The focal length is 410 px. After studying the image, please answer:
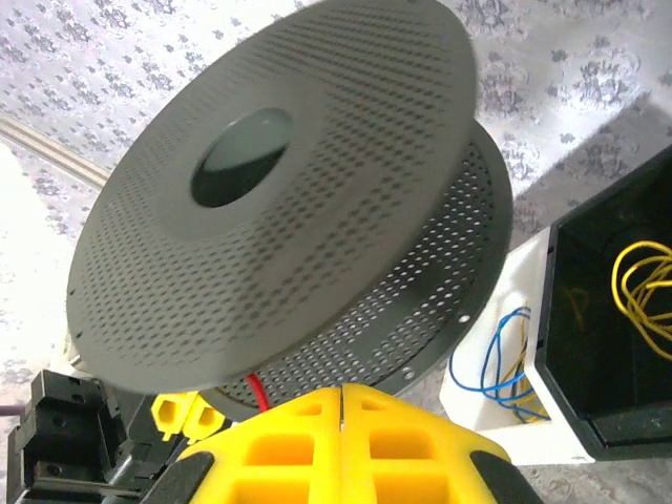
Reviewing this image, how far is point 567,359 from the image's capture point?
0.921 ft

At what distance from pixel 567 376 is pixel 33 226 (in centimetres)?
85.6

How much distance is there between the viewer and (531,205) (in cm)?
49.2

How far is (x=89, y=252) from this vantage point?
0.191 meters

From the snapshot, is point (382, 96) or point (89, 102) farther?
point (89, 102)

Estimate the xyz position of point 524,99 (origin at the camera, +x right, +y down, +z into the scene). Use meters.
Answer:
(0.185, -0.152, 0.403)

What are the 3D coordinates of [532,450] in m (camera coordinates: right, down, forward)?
(0.144, 0.147, 0.300)

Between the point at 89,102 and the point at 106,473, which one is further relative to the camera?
the point at 89,102

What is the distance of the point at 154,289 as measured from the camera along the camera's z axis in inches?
5.79

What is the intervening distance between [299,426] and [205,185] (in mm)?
139

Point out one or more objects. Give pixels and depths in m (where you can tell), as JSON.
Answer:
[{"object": "spool", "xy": [315, 179], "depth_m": 0.135}, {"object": "red cable", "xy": [254, 389]}, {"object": "white bin", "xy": [478, 398]}]

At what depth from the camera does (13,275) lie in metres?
0.690

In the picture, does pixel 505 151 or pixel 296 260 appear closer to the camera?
pixel 296 260

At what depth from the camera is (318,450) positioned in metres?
0.065

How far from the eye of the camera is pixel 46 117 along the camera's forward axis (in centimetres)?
74.2

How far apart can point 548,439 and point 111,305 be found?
29.1 cm

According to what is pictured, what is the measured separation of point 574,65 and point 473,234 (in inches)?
11.72

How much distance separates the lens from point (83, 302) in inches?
6.66
